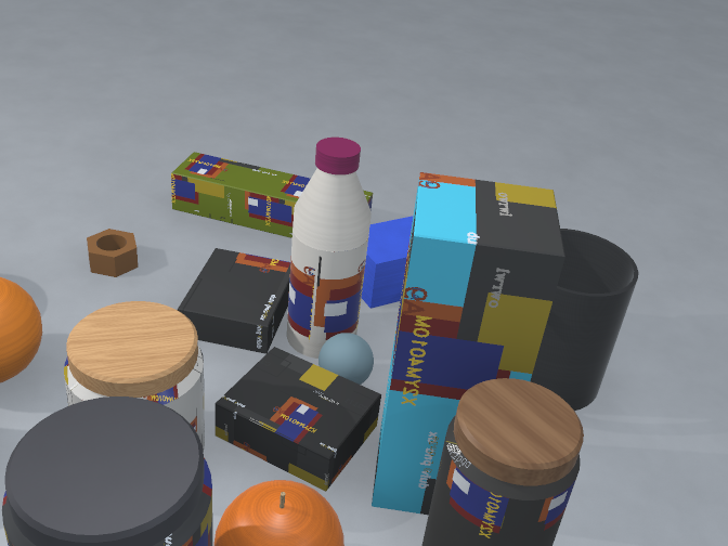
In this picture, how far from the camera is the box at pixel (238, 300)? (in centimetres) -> ~64.0 centimetres
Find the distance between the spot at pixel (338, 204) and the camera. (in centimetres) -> ~56.8 centimetres
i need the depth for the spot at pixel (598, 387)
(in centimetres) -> ~62.2 centimetres
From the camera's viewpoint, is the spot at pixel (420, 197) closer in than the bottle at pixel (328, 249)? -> yes
